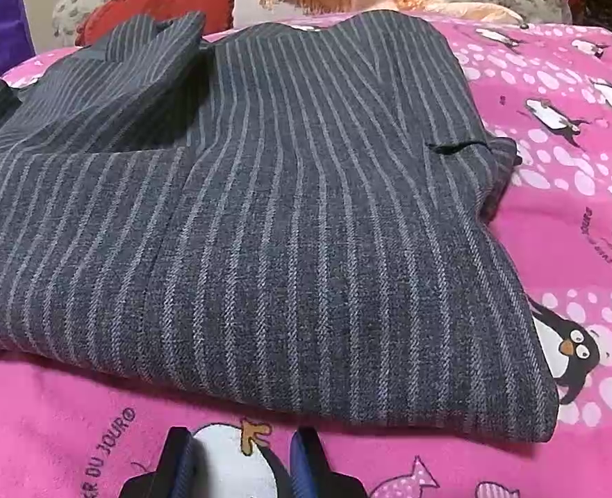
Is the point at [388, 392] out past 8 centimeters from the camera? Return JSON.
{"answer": true}

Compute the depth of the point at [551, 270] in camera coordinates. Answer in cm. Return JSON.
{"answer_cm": 16.4}

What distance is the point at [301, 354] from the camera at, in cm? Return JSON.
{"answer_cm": 10.5}

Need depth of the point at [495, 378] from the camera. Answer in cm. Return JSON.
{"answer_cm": 9.9}

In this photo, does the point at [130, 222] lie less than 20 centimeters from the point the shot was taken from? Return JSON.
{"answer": true}

